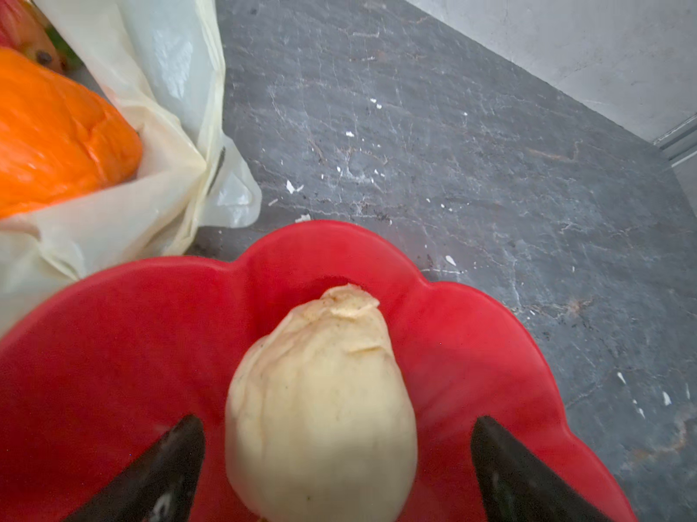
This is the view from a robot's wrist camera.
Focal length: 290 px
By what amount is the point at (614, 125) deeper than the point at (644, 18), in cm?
The point at (614, 125) is 6.5 cm farther back.

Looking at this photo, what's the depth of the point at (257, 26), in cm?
The point at (257, 26) sits about 25.3 cm away.

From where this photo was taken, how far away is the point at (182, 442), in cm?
It's about 7.9 cm away.

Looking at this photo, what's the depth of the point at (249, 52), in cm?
Looks like 23.7 cm.

